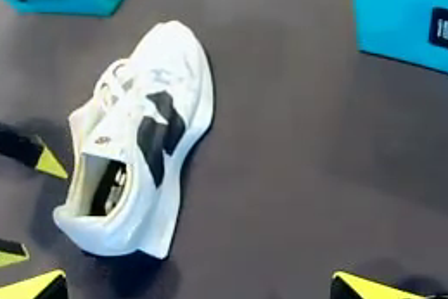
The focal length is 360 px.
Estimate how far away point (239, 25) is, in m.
0.456
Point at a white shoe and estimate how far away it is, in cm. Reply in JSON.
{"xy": [134, 137], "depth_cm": 34.1}
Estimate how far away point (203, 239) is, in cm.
37.0
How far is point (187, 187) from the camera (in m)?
0.401
